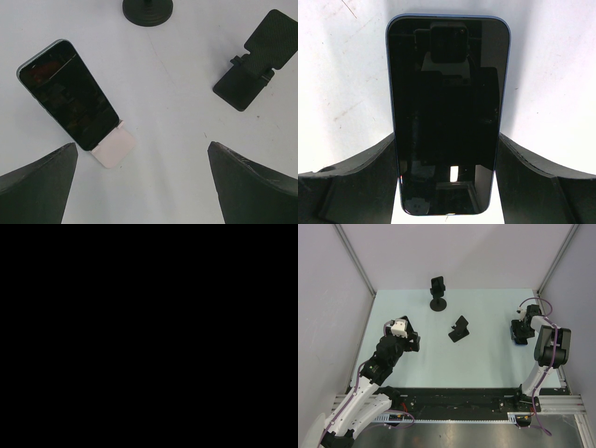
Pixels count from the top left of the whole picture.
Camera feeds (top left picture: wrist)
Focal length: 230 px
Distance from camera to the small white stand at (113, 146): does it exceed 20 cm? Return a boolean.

true

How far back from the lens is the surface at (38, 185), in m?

0.096 m

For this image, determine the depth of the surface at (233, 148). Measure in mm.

383 mm

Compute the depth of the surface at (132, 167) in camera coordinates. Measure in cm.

36.5 cm

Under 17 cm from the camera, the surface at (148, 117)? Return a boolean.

false

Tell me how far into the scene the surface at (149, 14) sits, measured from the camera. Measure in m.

0.490 m

